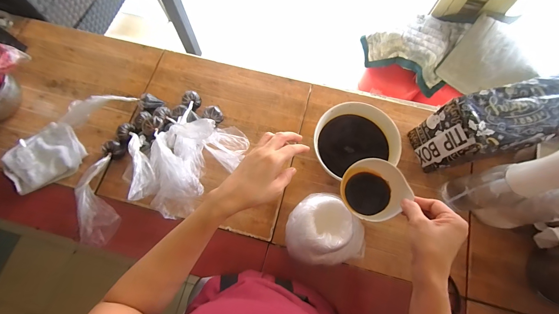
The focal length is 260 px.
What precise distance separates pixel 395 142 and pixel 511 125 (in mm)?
182

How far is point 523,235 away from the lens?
55.0cm

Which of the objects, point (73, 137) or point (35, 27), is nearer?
point (73, 137)

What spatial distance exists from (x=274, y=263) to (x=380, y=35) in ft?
3.269

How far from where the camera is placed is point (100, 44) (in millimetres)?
672

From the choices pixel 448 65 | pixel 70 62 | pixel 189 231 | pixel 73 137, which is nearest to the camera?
pixel 189 231

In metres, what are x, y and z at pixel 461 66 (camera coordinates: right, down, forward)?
(0.711, -0.353, 1.009)

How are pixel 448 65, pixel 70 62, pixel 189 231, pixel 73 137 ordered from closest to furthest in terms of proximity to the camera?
pixel 189 231
pixel 73 137
pixel 70 62
pixel 448 65

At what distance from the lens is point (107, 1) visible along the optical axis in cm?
88.5

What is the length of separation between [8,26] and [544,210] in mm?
1226

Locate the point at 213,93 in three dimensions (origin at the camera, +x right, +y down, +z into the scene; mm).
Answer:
(-165, -158, 643)

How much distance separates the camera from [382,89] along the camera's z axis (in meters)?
1.199

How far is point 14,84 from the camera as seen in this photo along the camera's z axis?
22.94 inches

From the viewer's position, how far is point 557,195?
38.5 cm

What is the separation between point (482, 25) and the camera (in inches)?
37.76

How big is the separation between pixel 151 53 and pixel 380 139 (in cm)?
60.5

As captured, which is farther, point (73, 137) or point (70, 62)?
point (70, 62)

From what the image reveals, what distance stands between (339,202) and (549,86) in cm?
42.2

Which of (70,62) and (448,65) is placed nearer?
(70,62)

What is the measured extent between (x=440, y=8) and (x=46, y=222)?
4.722 feet

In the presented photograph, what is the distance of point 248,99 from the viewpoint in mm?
642

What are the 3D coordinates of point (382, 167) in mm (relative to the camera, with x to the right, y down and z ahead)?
(174, 18, 439)

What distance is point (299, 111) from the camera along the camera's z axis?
63.3 centimetres
